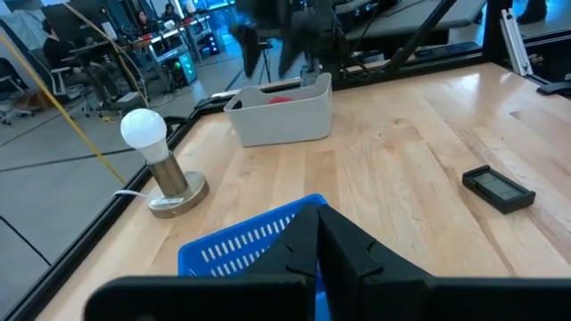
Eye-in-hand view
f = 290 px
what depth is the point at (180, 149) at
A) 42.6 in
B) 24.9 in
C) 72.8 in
B)
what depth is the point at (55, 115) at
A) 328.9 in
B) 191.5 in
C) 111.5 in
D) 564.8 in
B)
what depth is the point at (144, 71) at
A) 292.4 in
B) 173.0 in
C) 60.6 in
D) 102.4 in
B)
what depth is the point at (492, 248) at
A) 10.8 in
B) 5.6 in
A)
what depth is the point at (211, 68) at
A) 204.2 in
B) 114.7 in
A)
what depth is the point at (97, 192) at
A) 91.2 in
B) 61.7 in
A)
